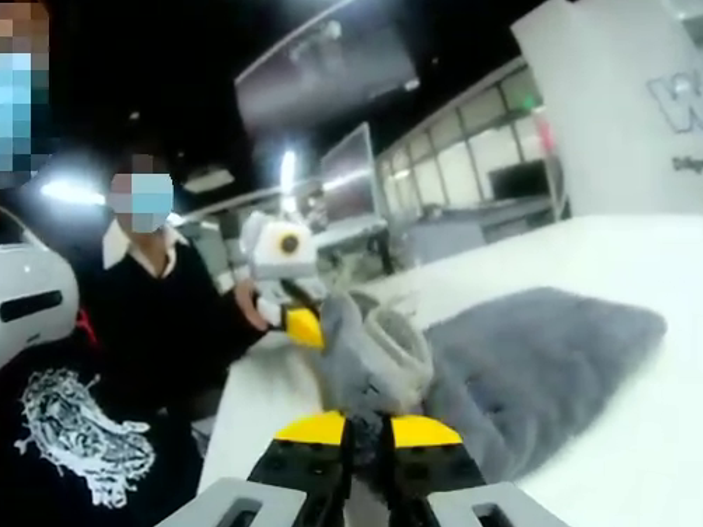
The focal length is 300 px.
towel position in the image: x=537, y=362
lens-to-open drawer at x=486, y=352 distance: no open drawer visible
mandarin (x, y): mandarin not found
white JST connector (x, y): not visible
